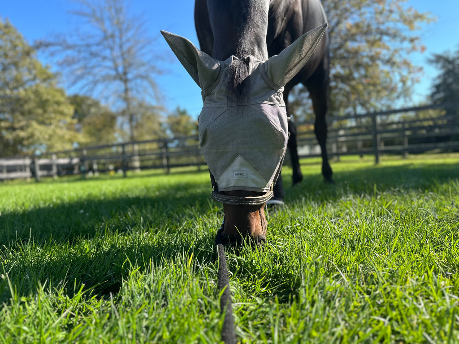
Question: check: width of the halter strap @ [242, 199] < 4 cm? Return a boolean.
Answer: true

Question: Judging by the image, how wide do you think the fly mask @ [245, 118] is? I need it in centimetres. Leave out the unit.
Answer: 24.0

